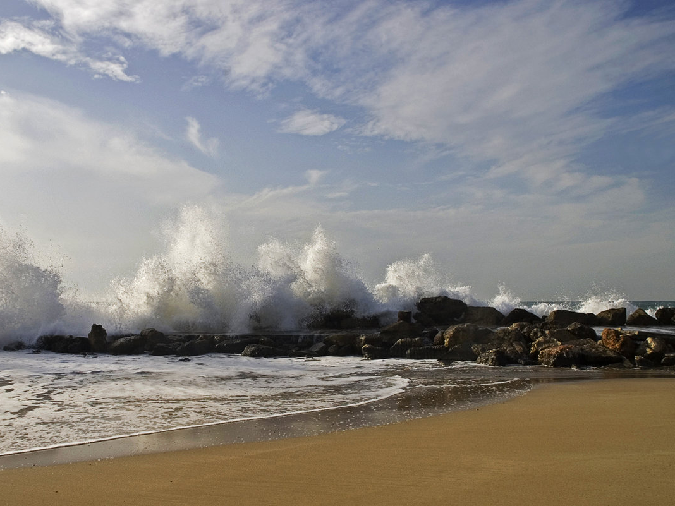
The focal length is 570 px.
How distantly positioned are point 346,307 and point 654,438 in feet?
53.7

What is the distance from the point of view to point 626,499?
2914 mm

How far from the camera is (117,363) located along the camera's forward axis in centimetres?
1063

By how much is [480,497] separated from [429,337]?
11.3m

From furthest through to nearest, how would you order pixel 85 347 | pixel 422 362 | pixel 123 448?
pixel 85 347 → pixel 422 362 → pixel 123 448

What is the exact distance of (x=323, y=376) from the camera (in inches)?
359

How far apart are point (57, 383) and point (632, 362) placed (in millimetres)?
9354

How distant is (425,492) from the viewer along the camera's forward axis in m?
3.08

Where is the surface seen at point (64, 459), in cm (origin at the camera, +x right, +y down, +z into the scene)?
(-188, 142, 390)

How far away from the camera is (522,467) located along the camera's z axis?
3.52 meters

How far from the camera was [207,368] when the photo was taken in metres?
9.86

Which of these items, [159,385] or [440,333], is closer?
[159,385]

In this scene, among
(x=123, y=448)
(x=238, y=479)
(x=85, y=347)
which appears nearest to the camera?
(x=238, y=479)

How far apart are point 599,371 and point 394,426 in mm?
5860

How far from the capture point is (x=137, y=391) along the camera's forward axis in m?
6.98

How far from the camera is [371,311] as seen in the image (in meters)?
20.6

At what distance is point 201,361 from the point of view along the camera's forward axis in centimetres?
1128

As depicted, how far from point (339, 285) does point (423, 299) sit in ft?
11.0

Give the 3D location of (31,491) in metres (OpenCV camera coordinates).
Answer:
(-1.73, 1.35, 3.20)

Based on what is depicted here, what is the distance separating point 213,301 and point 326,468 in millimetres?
16379

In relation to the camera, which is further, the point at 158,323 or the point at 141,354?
the point at 158,323

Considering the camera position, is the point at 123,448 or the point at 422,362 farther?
the point at 422,362

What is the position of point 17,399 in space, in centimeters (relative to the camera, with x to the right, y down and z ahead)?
(-360, 165, 637)
